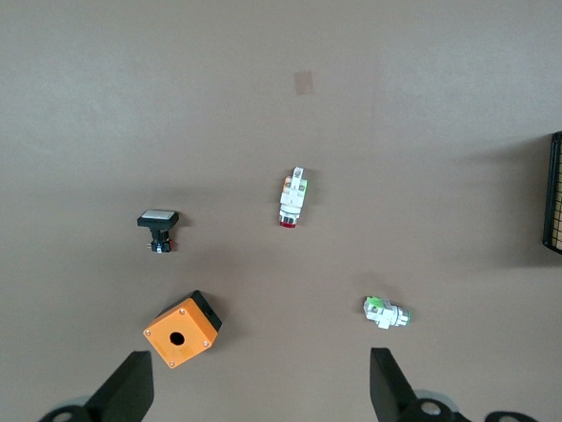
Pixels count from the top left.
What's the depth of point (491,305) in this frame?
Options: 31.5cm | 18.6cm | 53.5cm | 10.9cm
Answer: 53.5cm
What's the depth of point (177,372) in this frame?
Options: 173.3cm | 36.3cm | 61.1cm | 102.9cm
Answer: 61.1cm
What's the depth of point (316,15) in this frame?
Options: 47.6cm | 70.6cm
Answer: 47.6cm
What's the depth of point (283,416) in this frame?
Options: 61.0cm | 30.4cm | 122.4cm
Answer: 61.0cm
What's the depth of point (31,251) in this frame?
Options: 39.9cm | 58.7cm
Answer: 58.7cm
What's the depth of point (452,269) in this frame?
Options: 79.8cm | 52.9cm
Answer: 52.9cm
